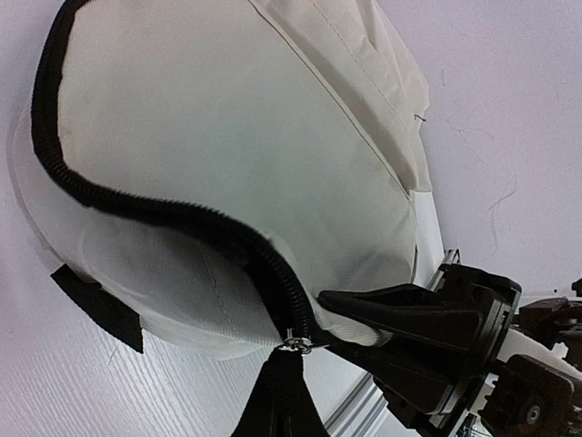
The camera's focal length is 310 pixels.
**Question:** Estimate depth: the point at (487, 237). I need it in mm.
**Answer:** approx. 682 millimeters

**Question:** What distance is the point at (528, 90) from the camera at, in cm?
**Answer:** approx. 52.4 centimeters

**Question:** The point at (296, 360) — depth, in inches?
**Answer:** approx. 3.5 inches

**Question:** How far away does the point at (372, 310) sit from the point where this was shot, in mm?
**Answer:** approx. 134 millimeters

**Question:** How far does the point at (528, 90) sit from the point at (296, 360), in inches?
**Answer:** approx. 31.0 inches

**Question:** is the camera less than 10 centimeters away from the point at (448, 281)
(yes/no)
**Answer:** no

